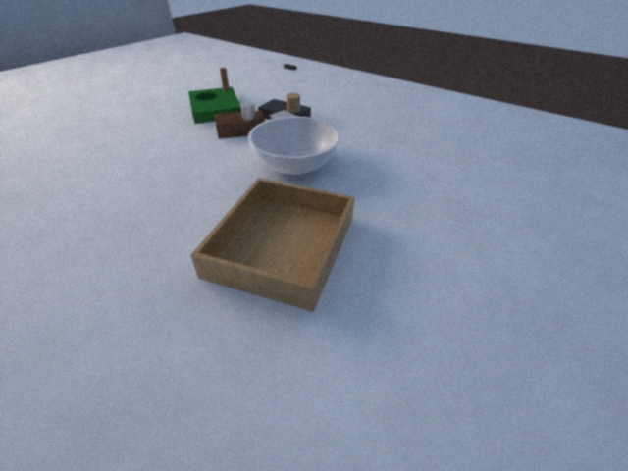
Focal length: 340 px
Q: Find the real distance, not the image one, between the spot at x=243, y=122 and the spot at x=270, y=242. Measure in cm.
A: 21.3 centimetres.
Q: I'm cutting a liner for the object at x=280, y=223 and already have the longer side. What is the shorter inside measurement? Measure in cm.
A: 8.6 centimetres.
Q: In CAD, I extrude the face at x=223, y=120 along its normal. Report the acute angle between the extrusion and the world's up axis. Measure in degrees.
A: 2 degrees.
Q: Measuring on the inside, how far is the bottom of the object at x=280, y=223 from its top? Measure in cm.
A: 2.1 centimetres.
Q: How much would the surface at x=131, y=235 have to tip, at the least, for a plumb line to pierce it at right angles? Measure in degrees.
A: 0 degrees.
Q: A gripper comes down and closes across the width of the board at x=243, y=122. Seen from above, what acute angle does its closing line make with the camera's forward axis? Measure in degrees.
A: 14 degrees.
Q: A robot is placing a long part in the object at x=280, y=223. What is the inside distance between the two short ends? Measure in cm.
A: 10.1 centimetres.
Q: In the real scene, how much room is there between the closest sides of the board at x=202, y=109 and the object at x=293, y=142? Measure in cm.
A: 10.2 centimetres.
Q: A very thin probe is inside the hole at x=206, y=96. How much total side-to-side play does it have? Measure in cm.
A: 3.3 centimetres.
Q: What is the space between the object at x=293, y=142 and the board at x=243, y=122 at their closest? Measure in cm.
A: 4.0 centimetres.
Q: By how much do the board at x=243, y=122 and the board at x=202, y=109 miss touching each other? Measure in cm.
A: 2.1 centimetres.
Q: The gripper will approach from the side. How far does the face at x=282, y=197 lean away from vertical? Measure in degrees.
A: 1 degree.
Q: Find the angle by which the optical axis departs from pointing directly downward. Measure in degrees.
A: 48 degrees.
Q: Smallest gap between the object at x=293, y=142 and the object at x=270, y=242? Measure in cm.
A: 2.8 centimetres.
